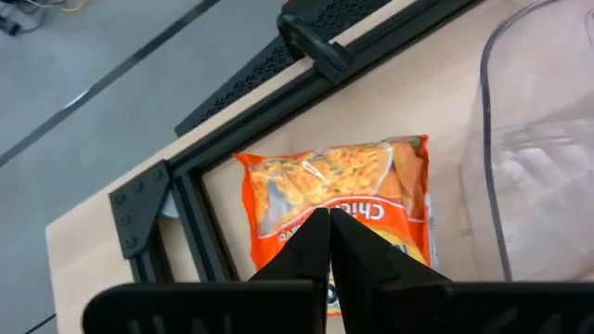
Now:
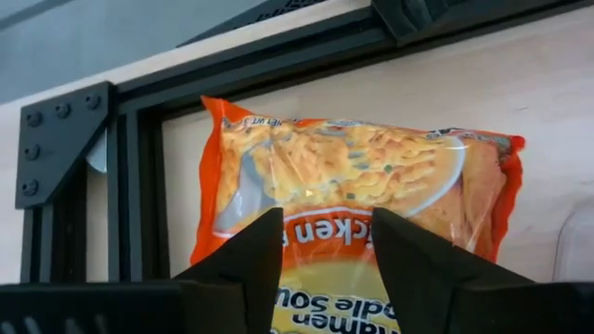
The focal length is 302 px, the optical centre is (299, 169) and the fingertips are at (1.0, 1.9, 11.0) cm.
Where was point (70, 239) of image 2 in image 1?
[162, 273]
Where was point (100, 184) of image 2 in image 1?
[172, 228]
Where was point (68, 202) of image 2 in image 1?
[155, 246]
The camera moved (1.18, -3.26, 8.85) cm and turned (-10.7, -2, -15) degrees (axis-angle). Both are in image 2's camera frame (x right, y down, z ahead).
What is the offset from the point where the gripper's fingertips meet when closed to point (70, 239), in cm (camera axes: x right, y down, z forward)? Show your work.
Match in image 1: (162, 273)
Lens distortion: small
Corrected for the turn = (162, 273) rotated by (10.7, 2, 15) degrees = (165, 177)
Disparity in x = 165 - 70 = 95 px
Pixels from centre = 165 - 299 = -134 px
Depth = (focal length × move right - pixels from centre × move ahead) / disparity = (302 × 1.18 - (-134) × 8.85) / 95 = (356.36 - (-1185.9)) / 95 = 1542.26 / 95 = 16.2 cm
Right of the camera ≈ -12.5 cm
Down from the camera ≈ 3.9 cm
Offset = (right, down, depth) - fingertips = (-12.5, 3.9, 16.2) - (1.0, 1.9, 11.0) = (-13.5, 2.0, 5.2) cm
Between the fingers? no
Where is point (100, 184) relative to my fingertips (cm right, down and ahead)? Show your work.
Match in image 1: (172, 228)
Lens distortion: small
Corrected for the turn = (172, 228) rotated by (10.7, 2, 15) degrees = (182, 139)
Disparity in x = 182 - 100 = 82 px
Pixels from centre = 182 - 299 = -117 px
Depth = (focal length × move right - pixels from centre × move ahead) / disparity = (302 × 1.18 - (-117) × 8.85) / 82 = (356.36 - (-1035.45)) / 82 = 1391.81 / 82 = 17.0 cm
Right of the camera = (x - centre x) × depth / focal length = (100 - 299) × 17.0 / 302 = -11.2 cm
Down from the camera = (y - centre y) × depth / focal length = (184 - 169) × 17.0 / 302 = 0.8 cm
Offset = (right, down, depth) - fingertips = (-11.2, 0.8, 17.0) - (1.0, 1.9, 11.0) = (-12.2, -1.1, 6.0) cm
Between the fingers? no
